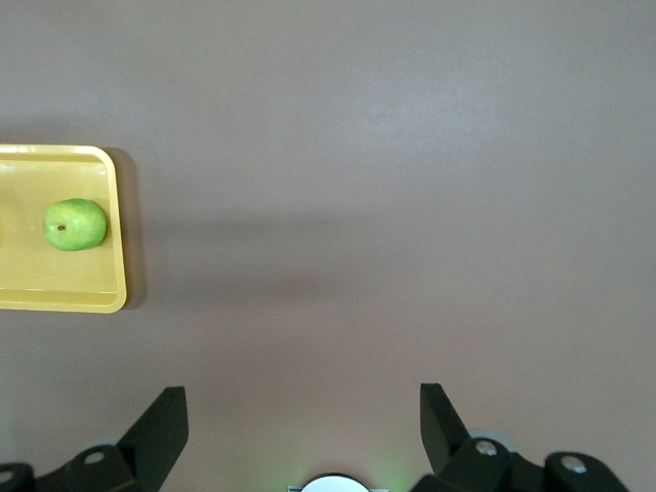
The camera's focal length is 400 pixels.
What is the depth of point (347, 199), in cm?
60.0
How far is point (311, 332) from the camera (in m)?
0.650
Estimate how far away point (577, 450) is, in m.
0.660
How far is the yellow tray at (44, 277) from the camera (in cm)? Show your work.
Physical size ≈ 26.6 cm
Edge pixels: (63, 146), (63, 311)
Size in the image = 311 - 146 = 165 px
Depth = focal length × physical size / size in the image = 400 × 26.6 / 165 = 64.5 cm
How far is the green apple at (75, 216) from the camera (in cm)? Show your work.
Physical size ≈ 7.7 cm
Edge pixels: (75, 198), (75, 250)
Size in the image = 250 - 198 = 52 px
Depth = focal length × physical size / size in the image = 400 × 7.7 / 52 = 59.2 cm
